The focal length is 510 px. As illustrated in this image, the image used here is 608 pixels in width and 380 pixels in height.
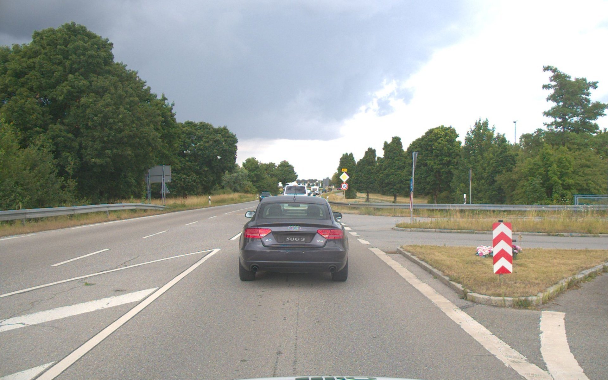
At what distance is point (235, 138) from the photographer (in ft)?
226

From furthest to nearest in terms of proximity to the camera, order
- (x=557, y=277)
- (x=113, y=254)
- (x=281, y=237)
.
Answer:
(x=113, y=254)
(x=557, y=277)
(x=281, y=237)

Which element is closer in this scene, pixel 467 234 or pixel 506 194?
pixel 467 234

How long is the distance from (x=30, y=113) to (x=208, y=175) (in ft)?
118

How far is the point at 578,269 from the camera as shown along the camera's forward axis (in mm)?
9515

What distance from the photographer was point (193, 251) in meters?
12.6

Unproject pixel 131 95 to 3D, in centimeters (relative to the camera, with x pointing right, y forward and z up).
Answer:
(-1149, 3311, 562)

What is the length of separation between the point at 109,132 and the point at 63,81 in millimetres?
5167

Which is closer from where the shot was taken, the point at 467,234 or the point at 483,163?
the point at 467,234

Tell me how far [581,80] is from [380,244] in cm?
3071

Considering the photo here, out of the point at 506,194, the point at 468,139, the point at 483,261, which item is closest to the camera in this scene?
the point at 483,261

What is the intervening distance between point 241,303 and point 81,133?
35.9m

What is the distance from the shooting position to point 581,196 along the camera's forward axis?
30.1 meters

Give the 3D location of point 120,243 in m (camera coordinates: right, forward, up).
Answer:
(-5.30, 14.36, -1.52)

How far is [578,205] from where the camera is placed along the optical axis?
95.0ft

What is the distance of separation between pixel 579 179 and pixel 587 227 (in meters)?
14.1

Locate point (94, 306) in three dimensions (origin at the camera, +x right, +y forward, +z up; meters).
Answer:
(-2.80, 6.66, -1.48)

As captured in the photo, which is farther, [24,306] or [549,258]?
[549,258]

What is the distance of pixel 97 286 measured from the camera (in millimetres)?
8115

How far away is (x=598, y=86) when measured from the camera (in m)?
36.9

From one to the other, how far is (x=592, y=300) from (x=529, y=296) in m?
1.04

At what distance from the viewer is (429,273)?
9480 mm

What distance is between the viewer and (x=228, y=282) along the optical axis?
28.0 ft
